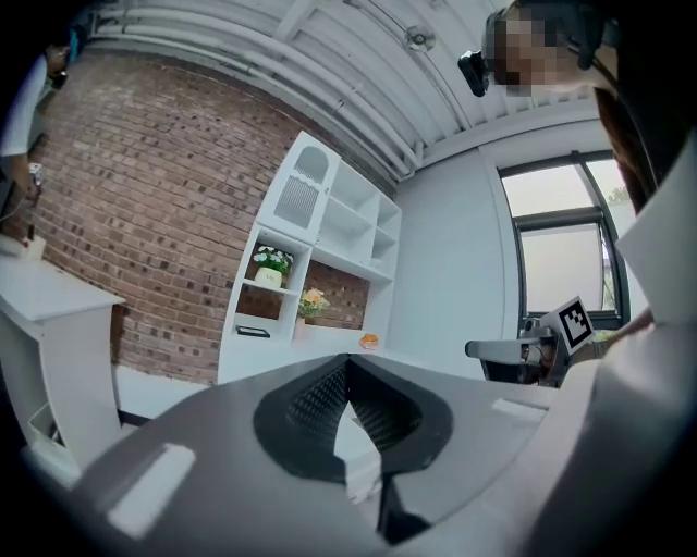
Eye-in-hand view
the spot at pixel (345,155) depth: 1430 mm
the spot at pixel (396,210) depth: 1357 mm
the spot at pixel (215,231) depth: 765 mm
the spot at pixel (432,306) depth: 1273 mm
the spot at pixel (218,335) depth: 750 mm
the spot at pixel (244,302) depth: 850 mm
